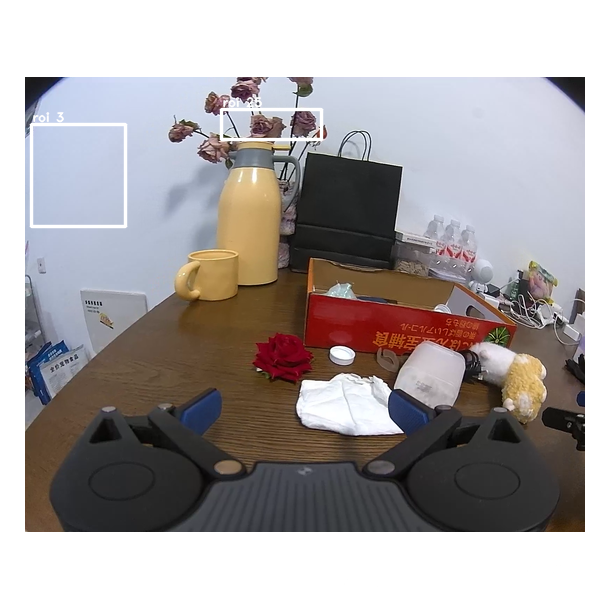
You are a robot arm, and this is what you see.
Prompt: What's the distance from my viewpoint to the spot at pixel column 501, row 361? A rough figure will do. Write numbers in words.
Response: Twenty-six centimetres

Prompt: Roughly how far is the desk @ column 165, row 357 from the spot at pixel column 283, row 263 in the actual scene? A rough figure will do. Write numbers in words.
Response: Forty-seven centimetres

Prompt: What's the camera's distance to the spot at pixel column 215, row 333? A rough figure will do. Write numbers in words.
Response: Thirty-four centimetres

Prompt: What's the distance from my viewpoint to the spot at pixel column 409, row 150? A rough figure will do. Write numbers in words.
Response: Sixty centimetres

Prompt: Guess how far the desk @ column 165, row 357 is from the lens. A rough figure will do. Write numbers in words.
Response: Twenty-seven centimetres

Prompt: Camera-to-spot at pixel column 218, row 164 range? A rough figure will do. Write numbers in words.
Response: Sixty-five centimetres

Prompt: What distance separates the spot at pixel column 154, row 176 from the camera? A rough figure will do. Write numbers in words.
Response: Sixty-six centimetres

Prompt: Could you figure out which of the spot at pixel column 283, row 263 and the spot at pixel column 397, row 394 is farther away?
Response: The spot at pixel column 283, row 263

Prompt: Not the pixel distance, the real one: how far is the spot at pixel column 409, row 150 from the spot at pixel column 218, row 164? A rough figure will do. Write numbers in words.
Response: Fifty-eight centimetres

